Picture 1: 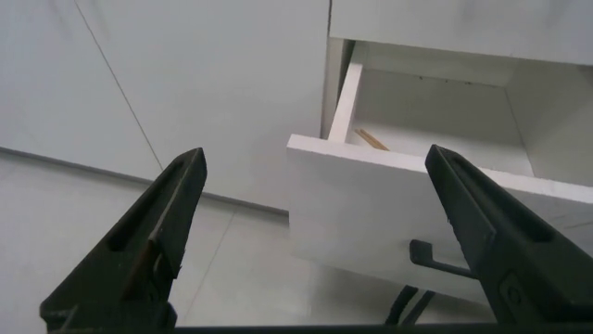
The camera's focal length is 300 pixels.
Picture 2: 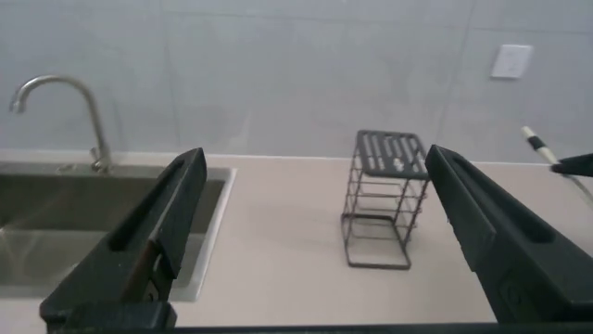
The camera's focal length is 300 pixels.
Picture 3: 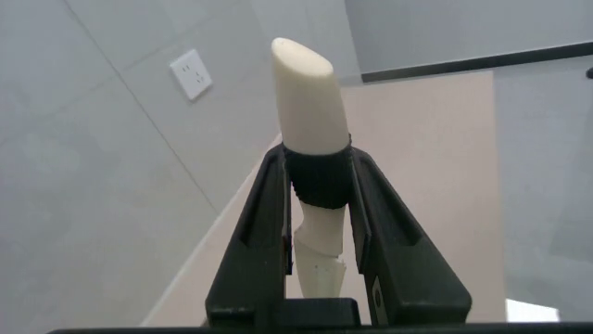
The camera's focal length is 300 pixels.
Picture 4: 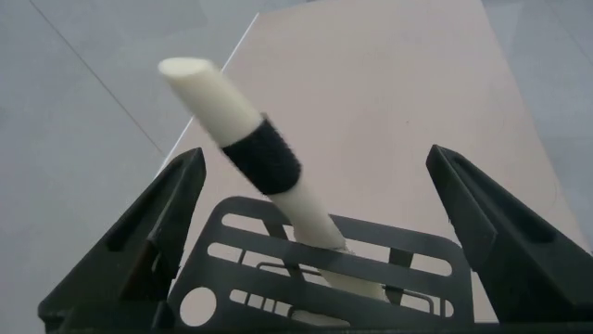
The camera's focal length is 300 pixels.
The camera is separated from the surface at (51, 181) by 375 millimetres.
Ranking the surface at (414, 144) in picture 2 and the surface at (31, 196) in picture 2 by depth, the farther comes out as the surface at (31, 196) in picture 2.
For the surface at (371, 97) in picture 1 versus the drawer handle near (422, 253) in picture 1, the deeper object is the surface at (371, 97) in picture 1.
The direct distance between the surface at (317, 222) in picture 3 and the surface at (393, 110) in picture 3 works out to 816 millimetres.
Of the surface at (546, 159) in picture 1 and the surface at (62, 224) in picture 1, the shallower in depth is the surface at (546, 159) in picture 1.
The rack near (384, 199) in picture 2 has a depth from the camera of 751 millimetres.
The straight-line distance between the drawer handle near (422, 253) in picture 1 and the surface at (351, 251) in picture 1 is 86 millimetres.
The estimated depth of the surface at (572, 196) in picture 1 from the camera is 231 millimetres.
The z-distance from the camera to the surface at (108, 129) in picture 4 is 448 millimetres.
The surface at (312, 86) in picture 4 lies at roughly 586 millimetres from the camera.
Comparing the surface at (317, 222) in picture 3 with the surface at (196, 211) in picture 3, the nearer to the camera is the surface at (317, 222) in picture 3.
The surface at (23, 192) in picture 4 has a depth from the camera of 347 millimetres.
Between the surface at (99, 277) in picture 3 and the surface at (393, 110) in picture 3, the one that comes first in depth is the surface at (99, 277) in picture 3.
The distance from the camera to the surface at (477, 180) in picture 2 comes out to 102 millimetres.
